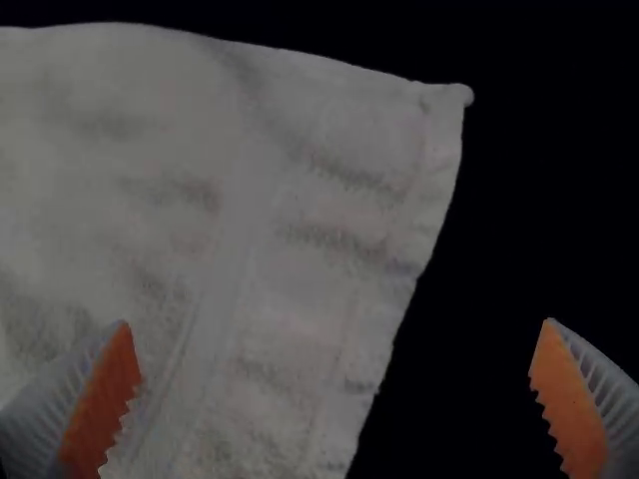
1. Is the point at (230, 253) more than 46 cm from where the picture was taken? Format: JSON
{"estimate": false}
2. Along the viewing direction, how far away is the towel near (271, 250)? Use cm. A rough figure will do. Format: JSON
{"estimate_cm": 22}
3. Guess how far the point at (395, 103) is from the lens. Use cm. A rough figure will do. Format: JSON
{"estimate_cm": 23}
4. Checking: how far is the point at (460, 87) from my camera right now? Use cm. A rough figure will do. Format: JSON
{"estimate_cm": 22}
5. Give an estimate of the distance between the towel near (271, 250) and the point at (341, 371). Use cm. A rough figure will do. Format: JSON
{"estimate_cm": 6}
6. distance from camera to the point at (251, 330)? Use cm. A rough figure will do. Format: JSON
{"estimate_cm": 22}
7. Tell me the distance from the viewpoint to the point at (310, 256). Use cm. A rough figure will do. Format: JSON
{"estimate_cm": 22}
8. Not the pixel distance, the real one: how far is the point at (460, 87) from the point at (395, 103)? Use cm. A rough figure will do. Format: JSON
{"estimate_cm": 3}
